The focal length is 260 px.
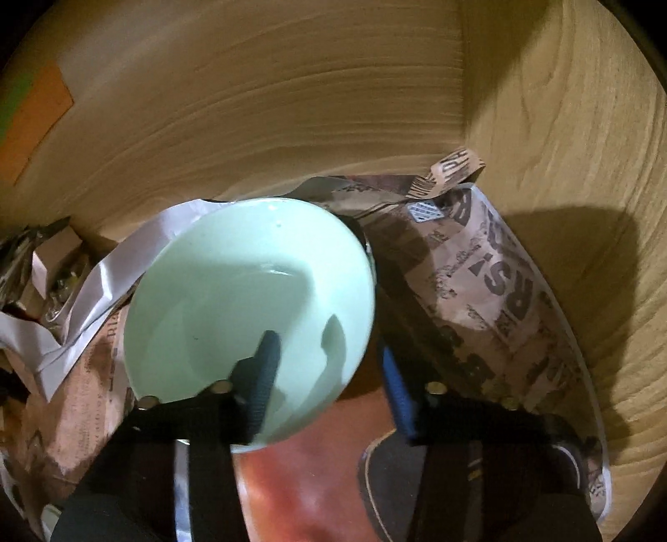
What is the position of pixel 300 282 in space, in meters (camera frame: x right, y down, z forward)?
(-0.016, 0.004, 0.158)

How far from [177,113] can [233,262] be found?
12.7 centimetres

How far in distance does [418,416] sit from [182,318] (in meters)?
0.150

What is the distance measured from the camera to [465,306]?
0.142m

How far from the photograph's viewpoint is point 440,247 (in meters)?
0.174

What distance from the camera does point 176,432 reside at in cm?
6.0

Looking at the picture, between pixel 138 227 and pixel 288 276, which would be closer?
pixel 288 276

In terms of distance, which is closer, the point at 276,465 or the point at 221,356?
the point at 276,465

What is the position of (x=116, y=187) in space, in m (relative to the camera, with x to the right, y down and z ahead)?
(-0.205, -0.086, 0.177)

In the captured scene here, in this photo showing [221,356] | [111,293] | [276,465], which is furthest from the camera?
[111,293]

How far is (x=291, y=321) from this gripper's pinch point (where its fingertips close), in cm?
3.3

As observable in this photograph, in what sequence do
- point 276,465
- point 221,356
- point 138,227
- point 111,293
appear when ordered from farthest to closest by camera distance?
point 138,227 > point 111,293 > point 221,356 > point 276,465

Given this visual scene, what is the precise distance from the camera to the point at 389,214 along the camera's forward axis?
208mm

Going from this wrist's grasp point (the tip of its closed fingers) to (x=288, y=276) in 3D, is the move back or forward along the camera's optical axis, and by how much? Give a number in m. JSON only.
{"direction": "forward", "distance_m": 0.034}

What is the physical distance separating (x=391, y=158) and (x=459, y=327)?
14.1 centimetres

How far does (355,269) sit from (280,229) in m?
0.059

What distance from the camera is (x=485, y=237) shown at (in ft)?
0.558

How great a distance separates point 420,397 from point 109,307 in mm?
281

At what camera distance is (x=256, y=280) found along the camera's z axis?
170 millimetres

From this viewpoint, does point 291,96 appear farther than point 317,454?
Yes

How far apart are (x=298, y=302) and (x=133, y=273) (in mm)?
185

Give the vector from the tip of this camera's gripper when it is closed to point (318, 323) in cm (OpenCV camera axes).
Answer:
(-0.5, -1.0, 1.4)

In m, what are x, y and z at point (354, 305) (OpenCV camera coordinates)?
(0.013, 0.014, 0.117)

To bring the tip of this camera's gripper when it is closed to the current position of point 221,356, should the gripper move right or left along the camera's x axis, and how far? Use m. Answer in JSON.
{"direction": "left", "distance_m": 0.066}

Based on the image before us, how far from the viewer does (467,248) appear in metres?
0.170

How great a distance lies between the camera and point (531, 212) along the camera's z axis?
110 mm

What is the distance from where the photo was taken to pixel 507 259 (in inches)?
5.77
